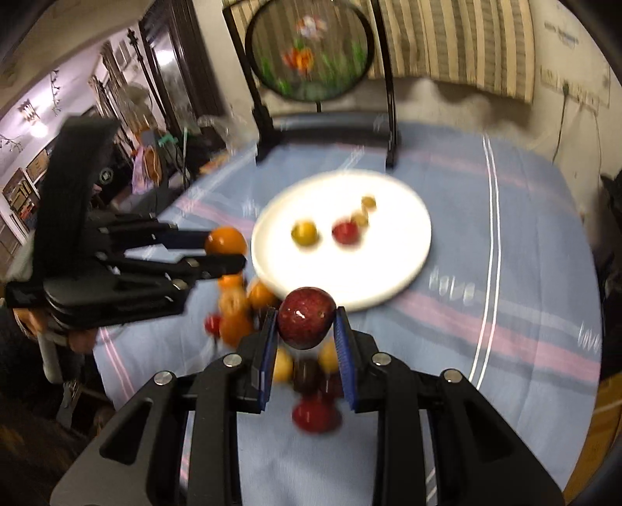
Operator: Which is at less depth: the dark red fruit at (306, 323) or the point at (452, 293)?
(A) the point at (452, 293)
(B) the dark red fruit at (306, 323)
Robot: B
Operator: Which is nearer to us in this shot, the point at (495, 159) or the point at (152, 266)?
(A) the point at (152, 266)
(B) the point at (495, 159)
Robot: A
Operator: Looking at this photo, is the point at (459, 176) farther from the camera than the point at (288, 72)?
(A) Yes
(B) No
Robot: B
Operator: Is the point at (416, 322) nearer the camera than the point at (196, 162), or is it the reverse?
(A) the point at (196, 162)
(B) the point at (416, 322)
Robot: B
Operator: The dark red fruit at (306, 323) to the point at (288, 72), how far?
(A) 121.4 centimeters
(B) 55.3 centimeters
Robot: B
